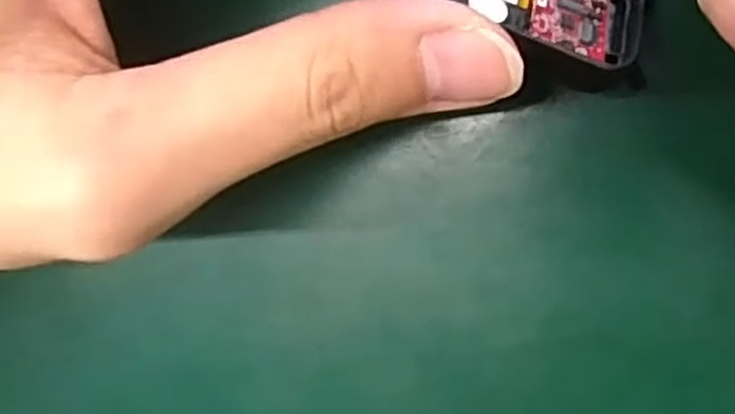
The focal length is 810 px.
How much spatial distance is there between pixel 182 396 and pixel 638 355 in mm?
97

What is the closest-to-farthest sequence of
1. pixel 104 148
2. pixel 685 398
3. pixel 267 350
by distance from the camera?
pixel 104 148, pixel 685 398, pixel 267 350

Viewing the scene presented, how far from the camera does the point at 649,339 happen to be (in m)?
0.163

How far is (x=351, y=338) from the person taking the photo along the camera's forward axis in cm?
17.8

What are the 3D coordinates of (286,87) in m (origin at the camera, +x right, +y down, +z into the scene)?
(-0.012, -0.018, 0.125)

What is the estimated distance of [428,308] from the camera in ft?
0.569

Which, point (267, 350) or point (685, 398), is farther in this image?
point (267, 350)

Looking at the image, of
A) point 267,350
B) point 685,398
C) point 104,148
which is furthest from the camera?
point 267,350

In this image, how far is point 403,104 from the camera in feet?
0.434

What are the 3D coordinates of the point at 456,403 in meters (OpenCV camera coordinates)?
(0.019, 0.041, 0.174)

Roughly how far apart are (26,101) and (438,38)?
59 mm

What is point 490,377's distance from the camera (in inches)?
6.74

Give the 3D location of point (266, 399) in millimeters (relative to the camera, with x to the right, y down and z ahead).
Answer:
(-20, 40, 185)

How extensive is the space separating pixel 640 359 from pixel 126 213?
0.336ft

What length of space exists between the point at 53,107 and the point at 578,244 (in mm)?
98

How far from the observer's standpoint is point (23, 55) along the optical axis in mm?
123

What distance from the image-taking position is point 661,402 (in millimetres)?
164

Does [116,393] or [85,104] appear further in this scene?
[116,393]

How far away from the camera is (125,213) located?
12.4 centimetres

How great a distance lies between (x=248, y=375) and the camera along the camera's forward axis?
18.5 cm

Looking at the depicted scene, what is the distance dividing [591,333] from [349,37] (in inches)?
3.19

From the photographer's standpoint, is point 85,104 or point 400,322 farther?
point 400,322

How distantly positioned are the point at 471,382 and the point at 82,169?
9.0 centimetres
